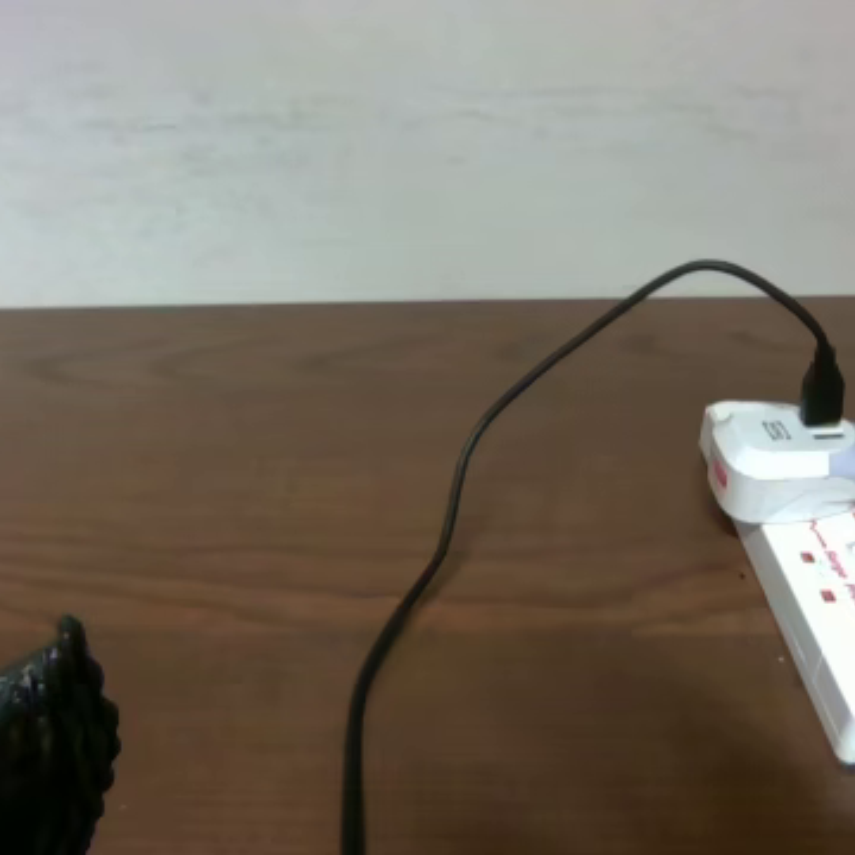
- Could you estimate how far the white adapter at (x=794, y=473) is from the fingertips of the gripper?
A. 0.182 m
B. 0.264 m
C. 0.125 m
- B
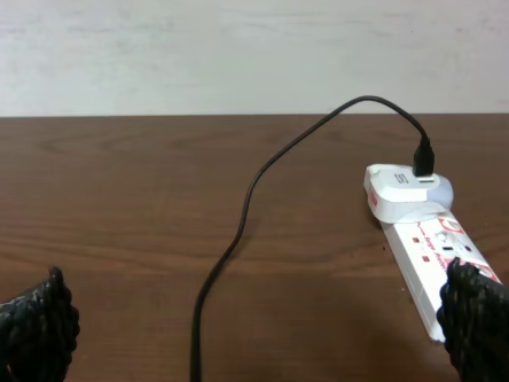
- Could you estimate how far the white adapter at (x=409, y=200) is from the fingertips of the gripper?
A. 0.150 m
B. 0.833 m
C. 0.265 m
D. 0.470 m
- C
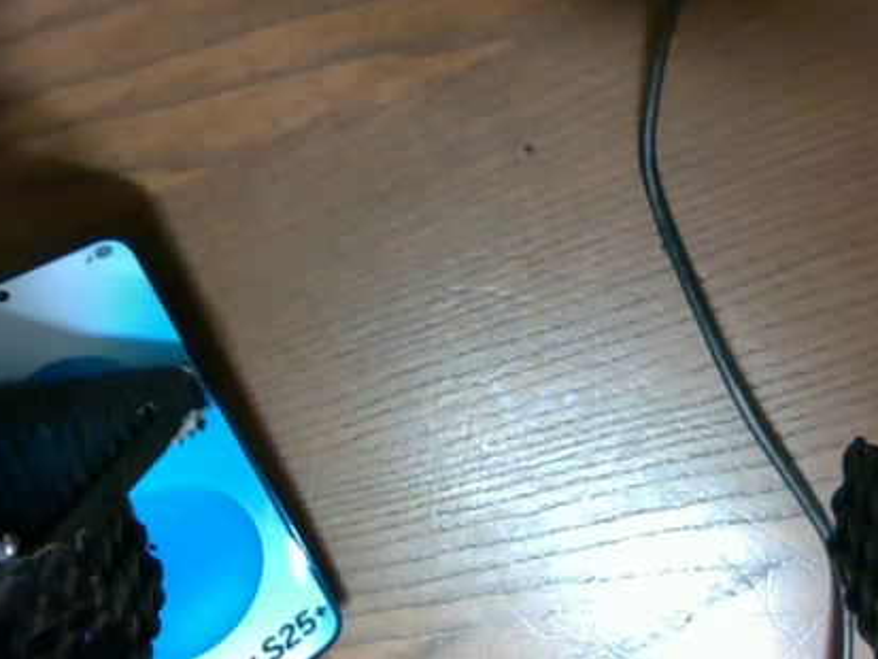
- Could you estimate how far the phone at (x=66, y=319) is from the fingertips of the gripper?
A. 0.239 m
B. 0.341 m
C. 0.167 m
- C
